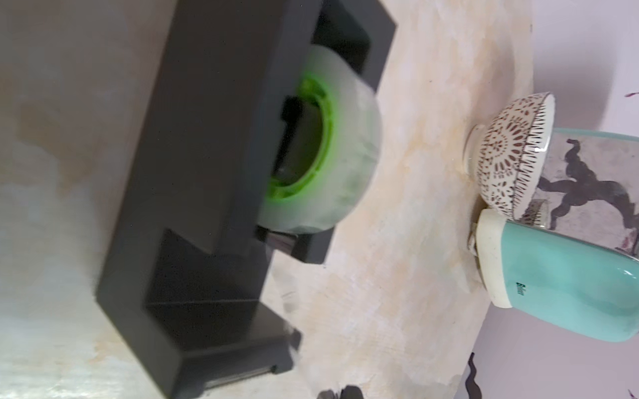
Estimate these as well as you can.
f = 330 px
how far past the black dispenser at column 215, row 152 is the surface at column 49, row 323, depth-wise
[centimetres]

2.2

The surface at column 401, row 325 is how far from the camera in centimetres?

32.5

What's the depth of the surface at column 286, row 351 in this frame in centimetres?

10.5

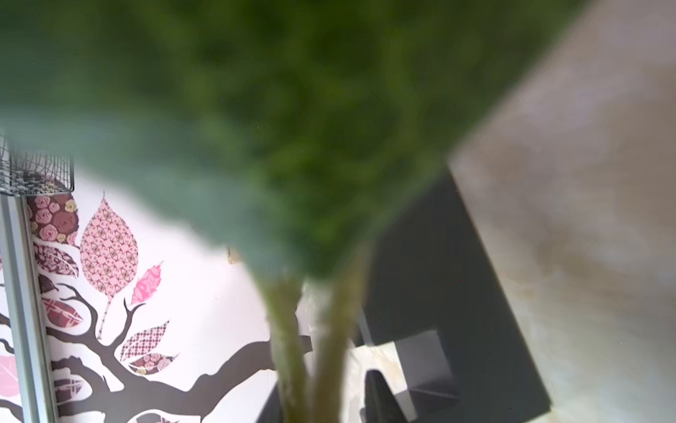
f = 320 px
The stems at column 294, row 370 is how far from the camera in centimetres?

8.1

What's the depth of the surface at column 554, row 347 in this frame in centimetres?

11.3

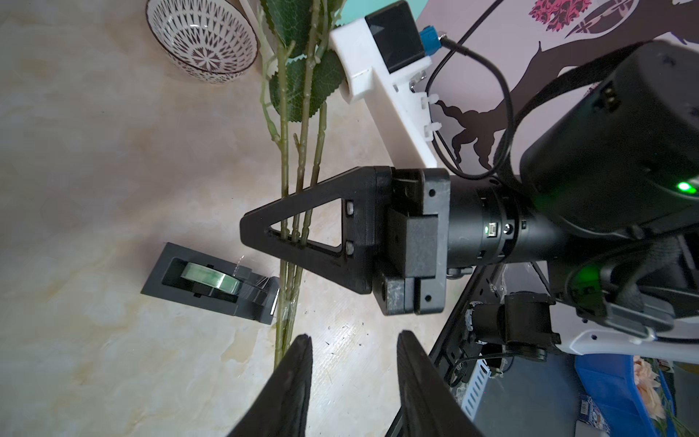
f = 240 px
The surface at column 559, row 148 is how far from the camera in centimetres?

12.5

What's the depth of the tape at column 212, row 281 in this frame in centimetres?

21.8

